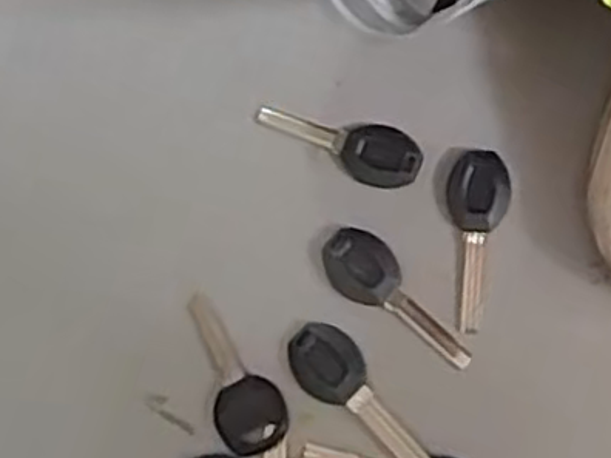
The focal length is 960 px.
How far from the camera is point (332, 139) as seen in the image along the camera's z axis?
410 mm

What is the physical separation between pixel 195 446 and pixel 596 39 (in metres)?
0.235

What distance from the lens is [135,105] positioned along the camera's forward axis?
17.30 inches

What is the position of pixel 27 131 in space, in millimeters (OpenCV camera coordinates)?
(-123, -44, 448)

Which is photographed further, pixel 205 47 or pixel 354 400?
pixel 205 47

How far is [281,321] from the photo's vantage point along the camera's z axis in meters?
0.398

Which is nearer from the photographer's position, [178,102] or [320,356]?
[320,356]

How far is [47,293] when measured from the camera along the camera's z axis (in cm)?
44.0

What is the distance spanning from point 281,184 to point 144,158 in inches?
2.58

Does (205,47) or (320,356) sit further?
(205,47)

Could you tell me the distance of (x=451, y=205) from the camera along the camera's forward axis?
1.289 feet

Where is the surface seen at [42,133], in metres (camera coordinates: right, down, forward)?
(-0.116, -0.044, 0.447)

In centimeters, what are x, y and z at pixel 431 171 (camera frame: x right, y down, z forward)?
(5.3, -2.4, 39.9)

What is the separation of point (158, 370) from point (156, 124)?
107mm

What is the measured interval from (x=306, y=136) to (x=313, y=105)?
1.4 centimetres

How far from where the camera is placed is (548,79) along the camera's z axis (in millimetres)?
397

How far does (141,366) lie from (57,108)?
0.123 meters

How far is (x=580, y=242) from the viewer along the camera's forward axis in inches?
15.37

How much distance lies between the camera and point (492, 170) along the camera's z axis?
38.7cm

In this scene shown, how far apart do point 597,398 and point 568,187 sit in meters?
0.092

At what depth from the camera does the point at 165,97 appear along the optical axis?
436 millimetres
